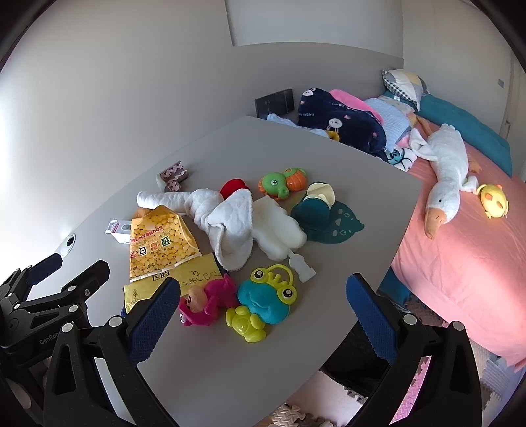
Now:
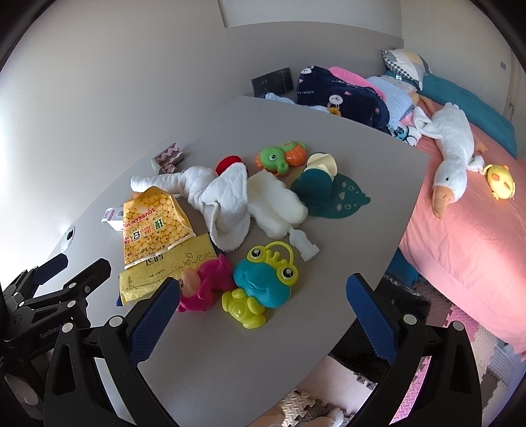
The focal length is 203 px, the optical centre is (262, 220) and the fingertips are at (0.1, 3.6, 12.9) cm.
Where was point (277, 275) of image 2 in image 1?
[278, 295]
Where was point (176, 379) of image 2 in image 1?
[178, 387]
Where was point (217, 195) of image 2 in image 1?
[223, 219]
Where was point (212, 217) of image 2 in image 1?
[218, 239]
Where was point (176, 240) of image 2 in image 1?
[182, 258]
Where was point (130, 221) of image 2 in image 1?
[137, 237]
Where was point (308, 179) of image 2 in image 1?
[308, 208]
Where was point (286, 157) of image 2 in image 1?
[286, 182]
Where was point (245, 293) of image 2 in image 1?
[248, 310]
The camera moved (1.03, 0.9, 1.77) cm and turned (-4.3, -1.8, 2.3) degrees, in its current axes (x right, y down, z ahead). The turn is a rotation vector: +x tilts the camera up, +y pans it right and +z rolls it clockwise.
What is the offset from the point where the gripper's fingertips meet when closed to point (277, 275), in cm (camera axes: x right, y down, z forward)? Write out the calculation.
Match in image 1: (278, 295)
Lens distortion: small
Corrected for the turn = (278, 295) rotated by (4.3, 1.8, -2.3) degrees = (287, 278)
Disparity in x = 287 - 277 = 10 px
Pixels from centre = 287 - 262 = 25 px
Depth = (focal length * move right - pixels from centre * move ahead) / disparity = (203 * 1.03 - 25 * 1.77) / 10 = (209.09 - 44.25) / 10 = 164.84 / 10 = 16.5 cm
Right of the camera: about 1.3 cm
Down from the camera: about 4.6 cm
From the fingertips = (right, down, depth) - fingertips = (1.3, 4.6, 16.5) - (0.1, 3.6, 12.9) = (1.2, 1.0, 3.6) cm
If I closed now, would that point be between the fingertips? no
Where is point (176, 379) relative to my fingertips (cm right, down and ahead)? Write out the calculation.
Match in image 1: (178, 387)
Lens distortion: too large to triangulate
Estimated depth: about 13.6 cm
Right of the camera: about -8.3 cm
Down from the camera: about 15.2 cm
From the fingertips = (right, down, depth) - fingertips = (-8.3, 15.2, 13.6) - (0.1, 3.6, 12.9) = (-8.4, 11.6, 0.7) cm
If I closed now, would that point be between the fingertips? no
